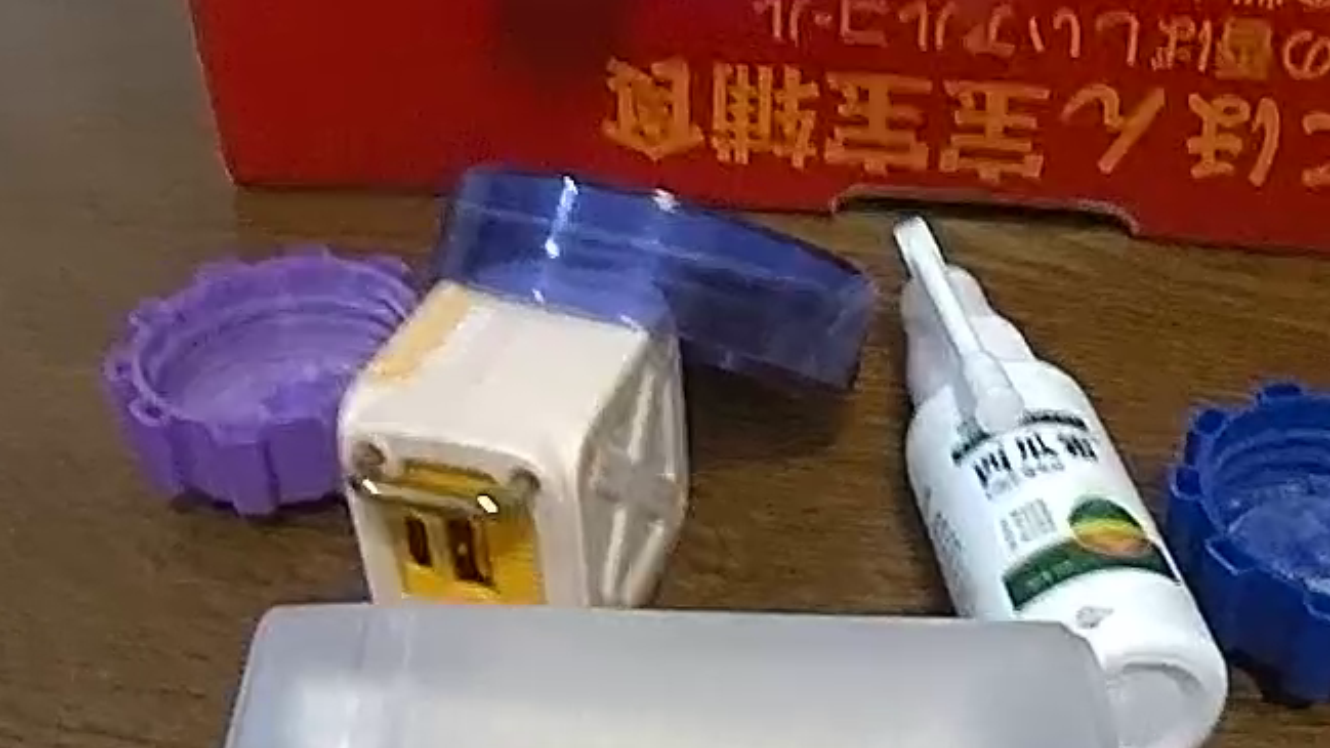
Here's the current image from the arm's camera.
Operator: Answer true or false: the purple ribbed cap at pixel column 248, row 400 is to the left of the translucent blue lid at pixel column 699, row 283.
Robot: true
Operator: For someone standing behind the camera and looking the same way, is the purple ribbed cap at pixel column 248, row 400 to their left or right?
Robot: left
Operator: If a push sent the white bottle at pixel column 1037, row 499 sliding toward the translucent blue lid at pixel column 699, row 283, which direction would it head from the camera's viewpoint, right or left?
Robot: left
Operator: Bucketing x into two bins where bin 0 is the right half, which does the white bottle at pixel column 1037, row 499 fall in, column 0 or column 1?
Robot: column 0
